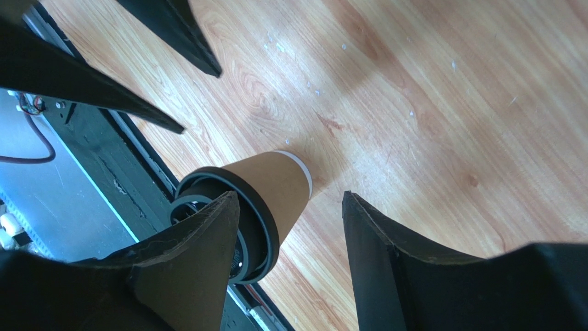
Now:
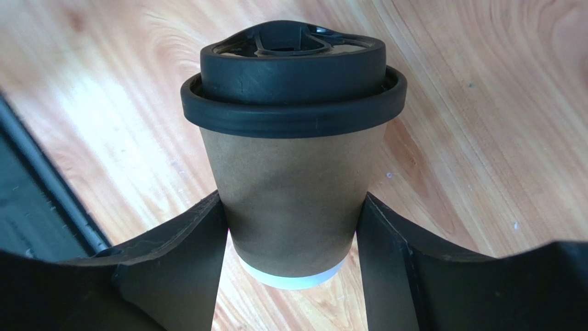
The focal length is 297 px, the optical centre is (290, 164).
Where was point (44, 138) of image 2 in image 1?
hidden
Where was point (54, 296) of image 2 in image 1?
on the gripper
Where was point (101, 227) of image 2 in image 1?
[156, 151]
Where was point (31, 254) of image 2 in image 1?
[117, 184]
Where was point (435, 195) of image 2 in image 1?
[382, 55]
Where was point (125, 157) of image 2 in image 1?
[163, 88]
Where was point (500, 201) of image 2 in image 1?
[435, 45]
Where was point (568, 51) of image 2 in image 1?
out of view
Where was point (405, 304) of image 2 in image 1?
on the gripper
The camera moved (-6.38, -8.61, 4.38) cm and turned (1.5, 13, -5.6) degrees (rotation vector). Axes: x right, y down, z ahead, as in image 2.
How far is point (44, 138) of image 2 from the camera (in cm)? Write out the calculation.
Match in image 1: hidden, so can't triangulate
Depth by eye ~ 26.6 cm
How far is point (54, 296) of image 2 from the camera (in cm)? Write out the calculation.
Match in image 1: it moves with the camera, so can't triangulate
Depth by eye ~ 4.5 cm
